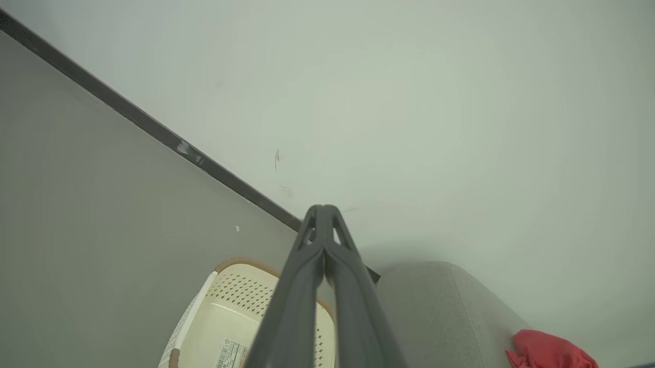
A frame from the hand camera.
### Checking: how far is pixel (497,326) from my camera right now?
Roughly 0.565 m from the viewpoint.

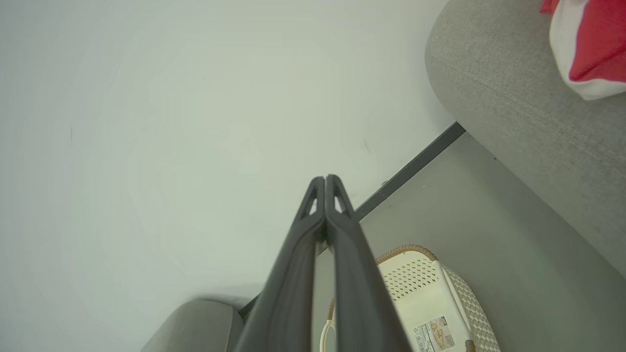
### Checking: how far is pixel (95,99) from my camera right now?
Roughly 0.534 m from the viewpoint.

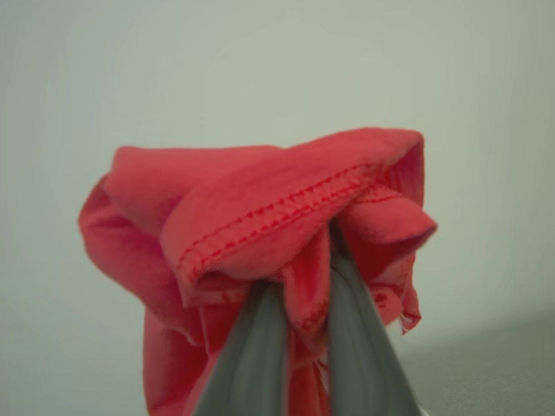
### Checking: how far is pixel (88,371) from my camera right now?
Roughly 0.574 m from the viewpoint.

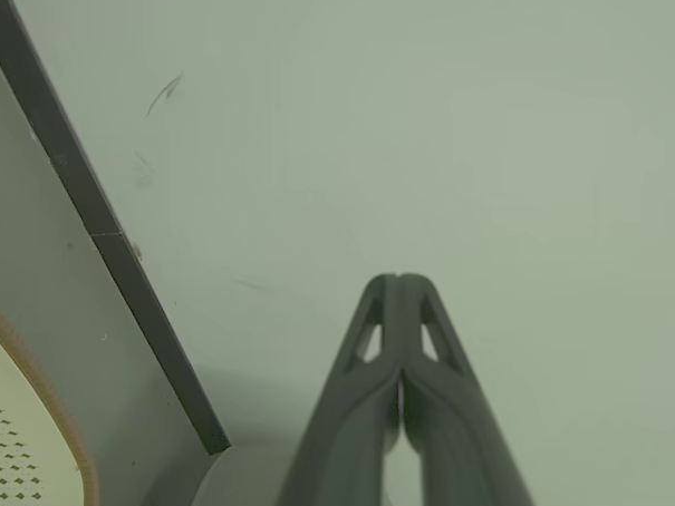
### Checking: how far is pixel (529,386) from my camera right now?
Roughly 0.704 m from the viewpoint.

